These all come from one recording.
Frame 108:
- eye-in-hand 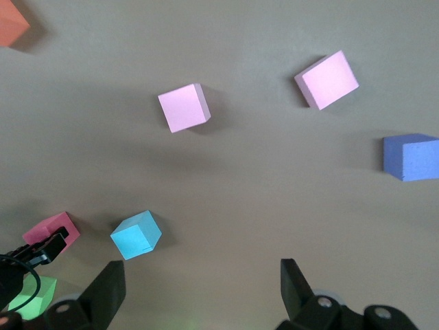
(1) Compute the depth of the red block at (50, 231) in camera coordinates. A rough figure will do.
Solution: approximately 489 millimetres
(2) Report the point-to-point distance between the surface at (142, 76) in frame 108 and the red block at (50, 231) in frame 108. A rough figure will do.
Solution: approximately 332 millimetres
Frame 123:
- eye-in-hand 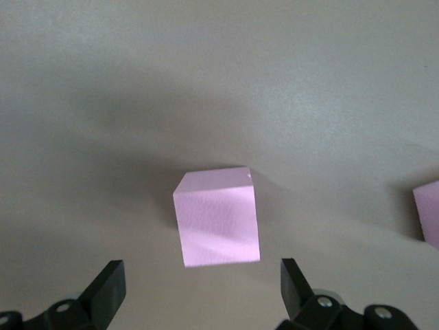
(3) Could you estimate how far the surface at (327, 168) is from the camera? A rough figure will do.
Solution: approximately 242 millimetres
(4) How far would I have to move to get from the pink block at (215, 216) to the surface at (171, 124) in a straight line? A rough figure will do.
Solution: approximately 96 millimetres
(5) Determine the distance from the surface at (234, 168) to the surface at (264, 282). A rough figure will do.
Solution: approximately 125 millimetres
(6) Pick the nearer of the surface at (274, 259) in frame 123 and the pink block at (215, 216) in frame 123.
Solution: the pink block at (215, 216) in frame 123
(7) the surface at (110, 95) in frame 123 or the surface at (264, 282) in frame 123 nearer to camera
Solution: the surface at (110, 95) in frame 123
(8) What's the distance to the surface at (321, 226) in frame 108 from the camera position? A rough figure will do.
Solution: approximately 510 millimetres
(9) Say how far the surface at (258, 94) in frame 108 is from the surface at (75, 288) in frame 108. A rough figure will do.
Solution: approximately 591 millimetres
